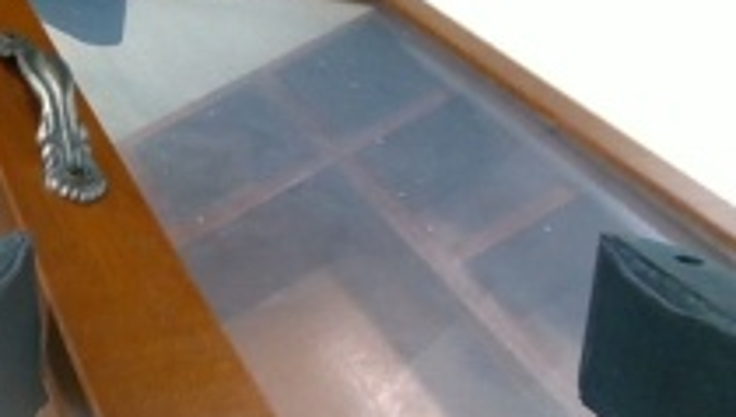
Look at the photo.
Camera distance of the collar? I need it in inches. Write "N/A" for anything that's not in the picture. N/A
Depth estimate for the point at x=124, y=362, please. I need it in inches. 4.2
Is the point at x=99, y=5 more distant from the camera than 20 inches? Reply YES or NO. NO
Can you tell if the ornate metal handle is more than 4.5 inches away from the camera? Reply YES or NO. Write "N/A" for anything that's not in the picture. YES
